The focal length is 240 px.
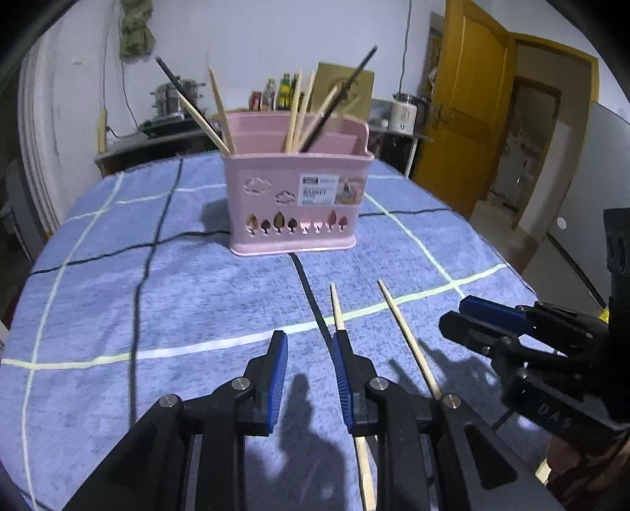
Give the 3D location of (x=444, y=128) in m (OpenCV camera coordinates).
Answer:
(0.854, -0.948, 1.174)

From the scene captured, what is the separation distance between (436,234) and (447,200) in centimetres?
163.4

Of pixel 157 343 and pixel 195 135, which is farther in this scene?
pixel 195 135

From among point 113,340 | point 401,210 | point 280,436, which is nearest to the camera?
point 280,436

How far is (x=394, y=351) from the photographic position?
0.187 metres

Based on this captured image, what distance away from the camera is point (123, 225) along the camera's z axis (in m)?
0.275

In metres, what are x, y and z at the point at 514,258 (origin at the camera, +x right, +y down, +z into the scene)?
(1.922, -0.163, 1.695)

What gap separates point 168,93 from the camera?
788mm

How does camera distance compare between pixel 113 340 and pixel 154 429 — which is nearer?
pixel 154 429

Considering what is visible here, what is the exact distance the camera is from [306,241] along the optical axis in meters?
0.266

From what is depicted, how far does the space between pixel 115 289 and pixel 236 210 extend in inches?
6.21

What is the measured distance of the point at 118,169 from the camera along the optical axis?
92.8 centimetres

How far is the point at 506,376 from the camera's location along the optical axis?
81 mm

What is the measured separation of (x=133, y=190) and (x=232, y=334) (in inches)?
15.68

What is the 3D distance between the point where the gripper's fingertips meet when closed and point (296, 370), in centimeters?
5.3

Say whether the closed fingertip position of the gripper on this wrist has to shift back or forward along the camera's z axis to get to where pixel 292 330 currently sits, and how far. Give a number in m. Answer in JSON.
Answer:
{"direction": "forward", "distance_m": 0.062}

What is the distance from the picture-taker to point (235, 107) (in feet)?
3.937

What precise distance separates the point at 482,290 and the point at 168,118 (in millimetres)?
1321

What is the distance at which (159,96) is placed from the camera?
0.784 metres

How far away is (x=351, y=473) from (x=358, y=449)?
19mm

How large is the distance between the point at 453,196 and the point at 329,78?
4.317ft

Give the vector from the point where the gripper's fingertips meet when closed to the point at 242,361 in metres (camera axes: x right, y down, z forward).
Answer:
(-0.052, 0.030, 0.038)

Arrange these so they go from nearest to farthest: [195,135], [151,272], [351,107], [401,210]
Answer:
[151,272]
[401,210]
[195,135]
[351,107]

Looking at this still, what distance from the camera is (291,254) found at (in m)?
0.258

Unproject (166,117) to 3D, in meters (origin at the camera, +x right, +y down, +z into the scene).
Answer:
(-0.704, -0.761, 0.823)

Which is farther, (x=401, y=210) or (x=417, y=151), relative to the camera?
(x=417, y=151)

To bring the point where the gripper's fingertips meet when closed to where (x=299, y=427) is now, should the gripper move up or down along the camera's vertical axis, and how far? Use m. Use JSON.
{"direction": "down", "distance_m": 0.066}
